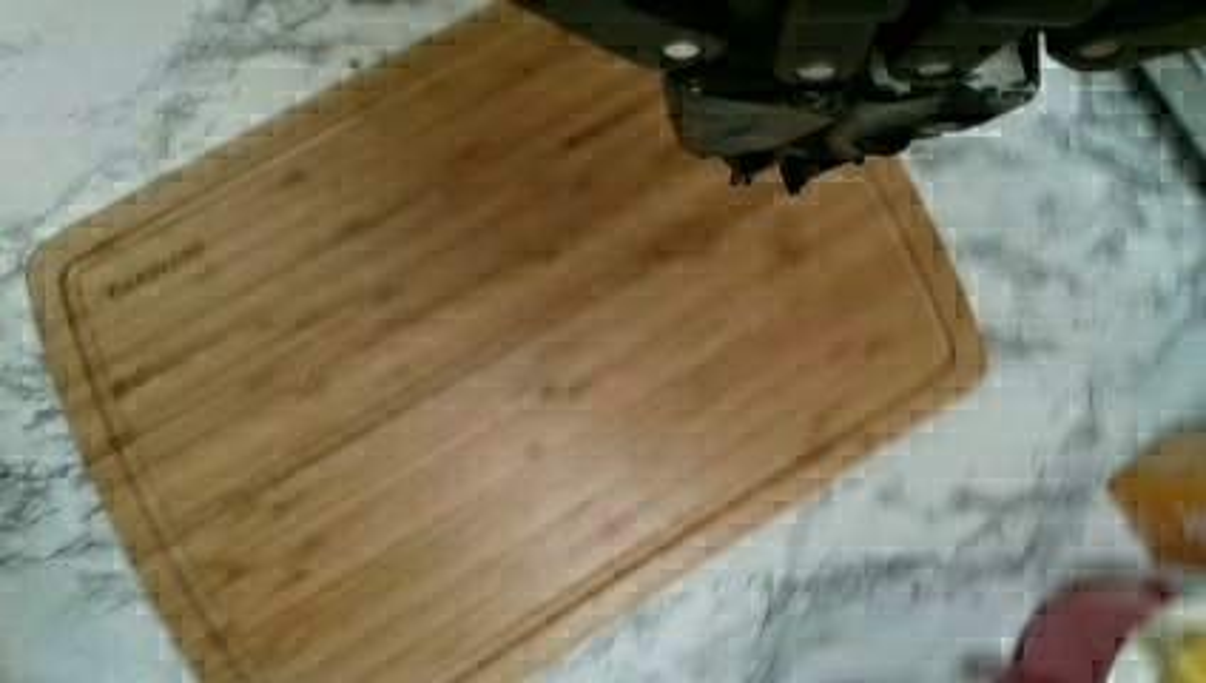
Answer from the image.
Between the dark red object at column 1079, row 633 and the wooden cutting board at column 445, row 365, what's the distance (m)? 0.326
